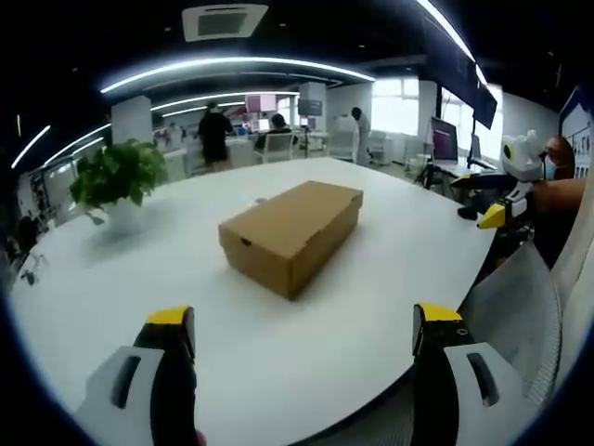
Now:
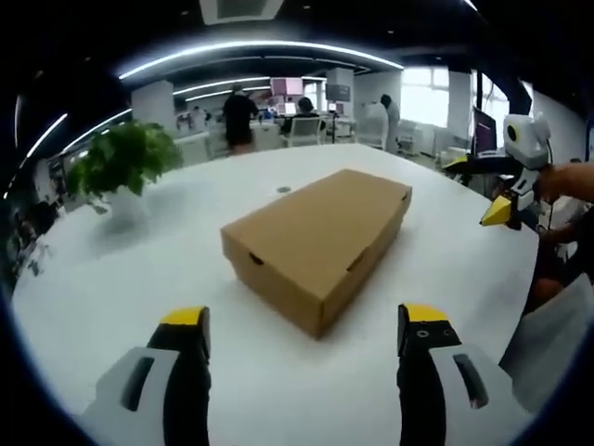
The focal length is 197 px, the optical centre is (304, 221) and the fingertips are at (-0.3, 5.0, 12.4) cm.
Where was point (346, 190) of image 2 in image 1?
[308, 196]
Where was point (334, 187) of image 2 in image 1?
[299, 194]
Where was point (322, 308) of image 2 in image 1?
[291, 269]
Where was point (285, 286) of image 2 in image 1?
[265, 257]
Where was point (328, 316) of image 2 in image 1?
[295, 278]
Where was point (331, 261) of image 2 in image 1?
[294, 239]
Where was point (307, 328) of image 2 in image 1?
[282, 292]
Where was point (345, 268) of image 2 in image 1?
[305, 241]
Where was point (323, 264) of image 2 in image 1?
[290, 240]
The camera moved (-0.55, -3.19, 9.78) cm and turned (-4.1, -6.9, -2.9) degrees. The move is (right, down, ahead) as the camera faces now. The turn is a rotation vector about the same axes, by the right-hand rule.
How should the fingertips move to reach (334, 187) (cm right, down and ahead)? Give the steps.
Match in image 1: (299, 194)
Lens distortion: small
Corrected for the turn = (299, 194) rotated by (4.1, 6.9, 2.9) degrees = (325, 180)
Disparity in x = 325 - 334 = -9 px, too small to triangulate
Depth by eye ≈ 32.4 cm
Right of the camera ≈ 5.1 cm
Down from the camera ≈ -5.7 cm
Offset = (right, down, depth) - fingertips = (5.1, -5.7, 32.4) - (-0.3, 5.0, 12.4) = (5.4, -10.7, 20.0) cm
If I closed now, would that point be between the fingertips? no
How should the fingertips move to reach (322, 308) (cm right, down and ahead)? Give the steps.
Match in image 1: (291, 269)
Lens distortion: too large to triangulate
Depth by eye ≈ 15.1 cm
Right of the camera ≈ 1.5 cm
Down from the camera ≈ 7.2 cm
Offset = (right, down, depth) - fingertips = (1.5, 7.2, 15.1) - (-0.3, 5.0, 12.4) = (1.8, 2.2, 2.7) cm
If I closed now, would that point be between the fingertips? no
